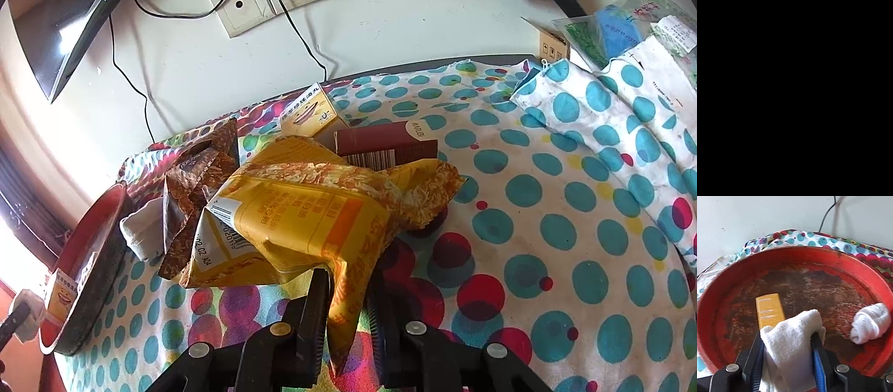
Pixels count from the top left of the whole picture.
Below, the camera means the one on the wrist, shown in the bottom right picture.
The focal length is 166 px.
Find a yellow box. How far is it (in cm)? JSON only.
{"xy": [768, 308], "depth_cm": 20.7}
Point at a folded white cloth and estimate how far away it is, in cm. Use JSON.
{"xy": [790, 348], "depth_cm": 9.7}
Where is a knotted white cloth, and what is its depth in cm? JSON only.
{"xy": [869, 323], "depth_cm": 20.0}
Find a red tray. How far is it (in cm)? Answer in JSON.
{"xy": [844, 260], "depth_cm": 33.7}
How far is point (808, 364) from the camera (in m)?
0.095
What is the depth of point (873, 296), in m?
0.281
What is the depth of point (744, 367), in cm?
7.6
